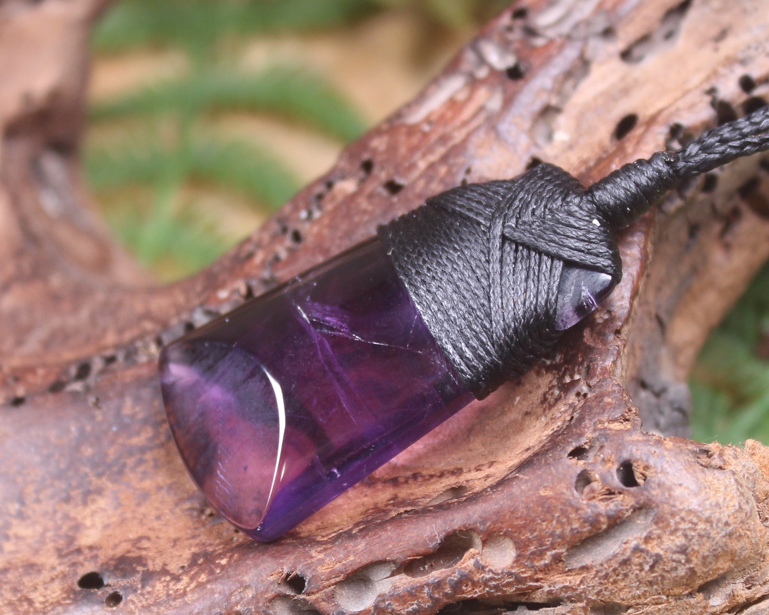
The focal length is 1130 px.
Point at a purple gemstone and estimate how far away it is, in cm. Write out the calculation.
Location: (317, 387)
Edge pixels: (182, 455), (600, 274)
Size in pixels = √((600 − 182)² + (455 − 274)²) = 456 px
True size ≈ 3.7 cm
Depth = focal length × true size ÷ size in pixels = 1130 × 3.7 ÷ 456 = 9.2 cm
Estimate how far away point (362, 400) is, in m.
0.092
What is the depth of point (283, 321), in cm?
9.4
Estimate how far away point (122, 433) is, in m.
0.103
